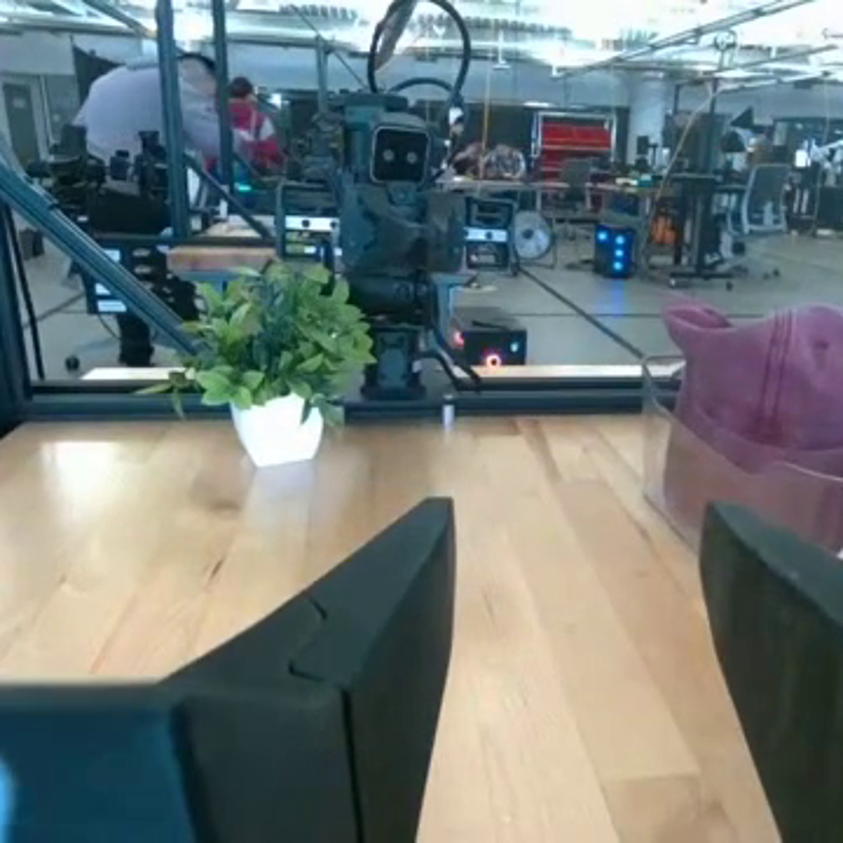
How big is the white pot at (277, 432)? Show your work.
Real size: about 6.7 cm
Opposite edges: (239, 437), (325, 423)
Apparent size = sqrt((325 - 239)^2 + (437 - 423)^2) = 87 px
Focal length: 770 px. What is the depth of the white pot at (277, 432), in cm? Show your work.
Depth = focal length * real size / apparent size = 770 * 6.7 / 87 = 59.3 cm
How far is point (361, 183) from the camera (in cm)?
58.7
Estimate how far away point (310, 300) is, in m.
0.583
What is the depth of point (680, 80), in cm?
496.5
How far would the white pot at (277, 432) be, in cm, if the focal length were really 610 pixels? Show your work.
Depth = focal length * real size / apparent size = 610 * 6.7 / 87 = 47.0 cm
